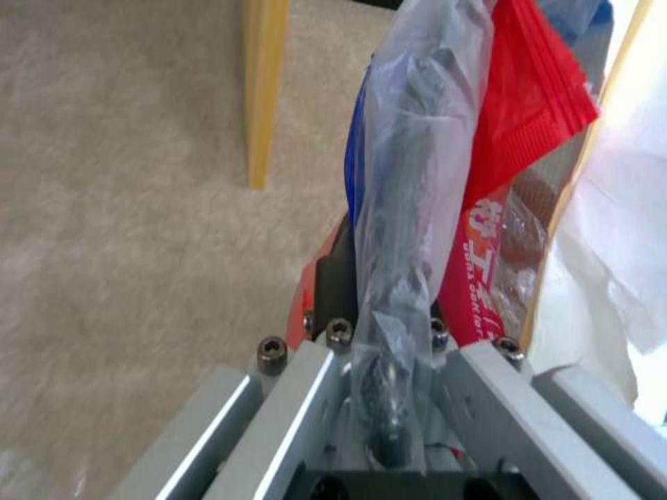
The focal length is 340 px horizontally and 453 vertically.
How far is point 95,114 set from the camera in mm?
520

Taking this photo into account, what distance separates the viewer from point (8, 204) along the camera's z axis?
0.430 m

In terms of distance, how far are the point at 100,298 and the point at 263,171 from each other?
10.05 inches

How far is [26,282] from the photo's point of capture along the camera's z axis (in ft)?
1.316

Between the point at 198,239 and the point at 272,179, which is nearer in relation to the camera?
the point at 198,239

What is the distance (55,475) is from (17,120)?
379mm

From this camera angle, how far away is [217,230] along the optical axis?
50.4cm

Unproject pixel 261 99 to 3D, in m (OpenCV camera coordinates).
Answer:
(-0.094, -0.148, 0.444)

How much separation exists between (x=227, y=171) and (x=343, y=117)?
26.0 cm

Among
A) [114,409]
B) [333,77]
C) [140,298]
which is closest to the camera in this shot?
[114,409]

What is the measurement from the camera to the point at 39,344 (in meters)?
0.381

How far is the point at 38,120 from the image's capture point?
0.488 meters

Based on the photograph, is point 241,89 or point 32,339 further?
point 241,89

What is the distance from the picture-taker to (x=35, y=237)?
42.4 cm

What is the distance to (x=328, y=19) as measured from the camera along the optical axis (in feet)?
2.663

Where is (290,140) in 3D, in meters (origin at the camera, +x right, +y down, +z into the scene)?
(-0.078, -0.150, 0.619)

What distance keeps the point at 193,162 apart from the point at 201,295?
6.98 inches

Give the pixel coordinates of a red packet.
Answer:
(531,118)
